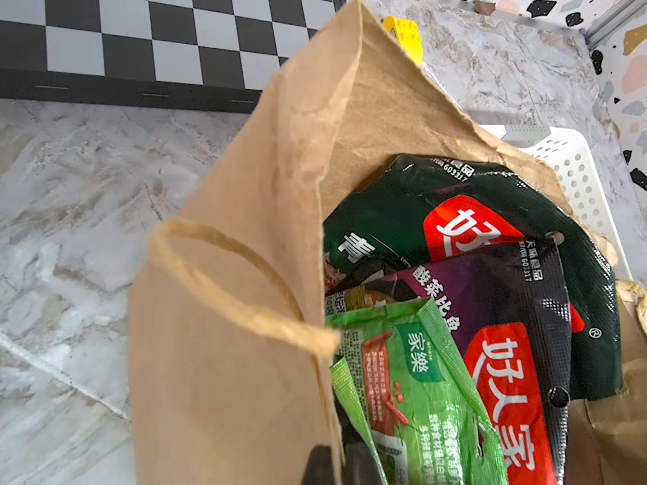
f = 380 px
- Determine the lateral and vertical displacement of the end effector required to align it with the red logo near 462,226 in the gripper frame. (Unit: inches) Leave out the unit. Positive means left and down.
= -2.6, -0.1
- In which lateral direction, left or right, does the chessboard near 138,1 sit relative to the gripper?
= left
- Estimate the vertical offset, in the gripper frame, from the end-effector axis to the chessboard near 138,1. (Unit: inches) Leave out the unit. Count down as positive.
= -4.8
- Determine the axial distance between the fingertips and the red logo near 462,226. (Unit: inches) Leave out the unit.
= 5.3
- how far forward must the claw go to be level with the chessboard near 138,1
(Unit: inches) Leave out the unit.
= 13.4
